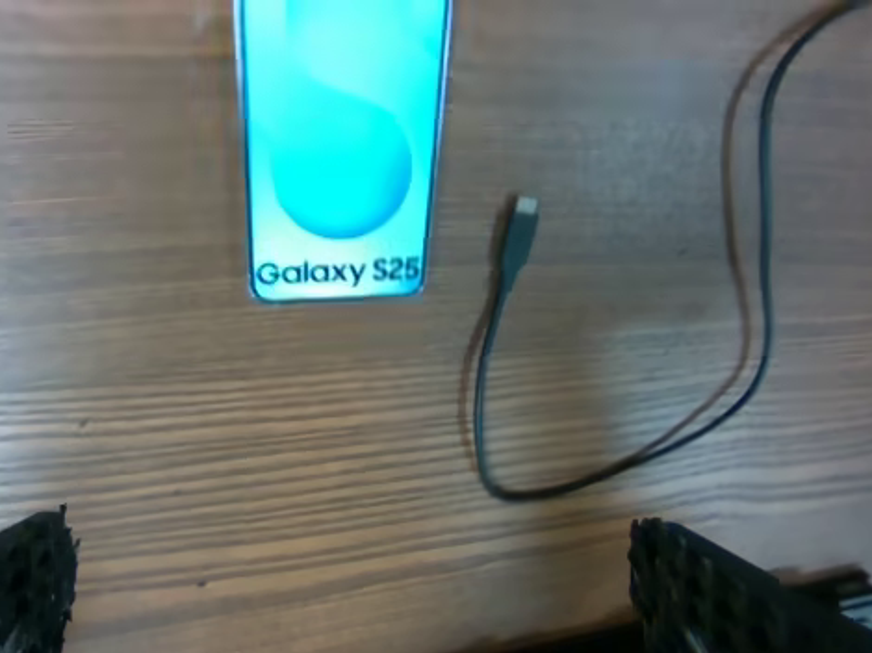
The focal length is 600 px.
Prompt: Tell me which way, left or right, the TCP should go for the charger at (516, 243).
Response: right

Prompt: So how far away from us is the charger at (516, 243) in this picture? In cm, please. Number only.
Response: 25.2

